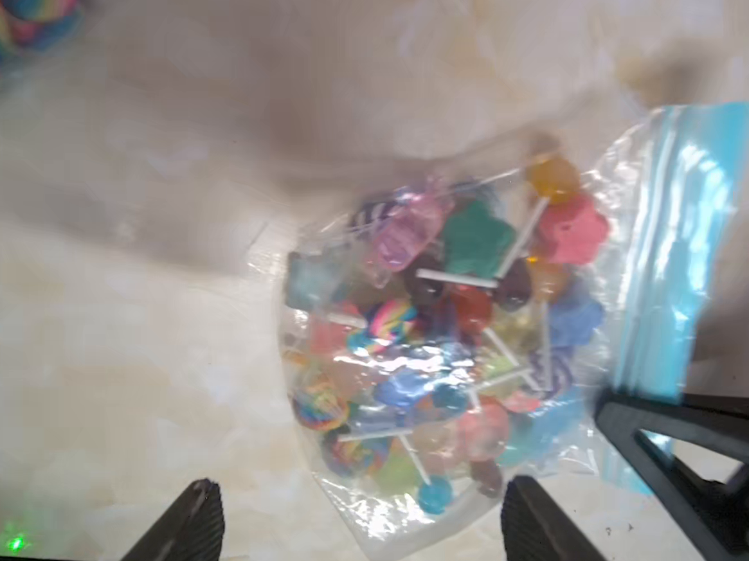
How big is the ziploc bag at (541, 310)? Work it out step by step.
Real size ≈ 15.4 cm
Edge pixels: (295, 418), (719, 234)
Size in pixels = sqrt((719 - 295)^2 + (418 - 234)^2) = 462 px
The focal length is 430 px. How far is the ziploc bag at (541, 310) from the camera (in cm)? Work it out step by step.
Distance from the camera = focal length * real size / size in pixels = 430 * 15.4 / 462 = 14.3 cm
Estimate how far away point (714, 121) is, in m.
0.132
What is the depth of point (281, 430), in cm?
16.4
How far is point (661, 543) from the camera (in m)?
0.246
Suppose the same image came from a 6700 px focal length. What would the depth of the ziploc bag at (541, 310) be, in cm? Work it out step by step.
Distance from the camera = focal length * real size / size in pixels = 6700 * 15.4 / 462 = 223.3 cm
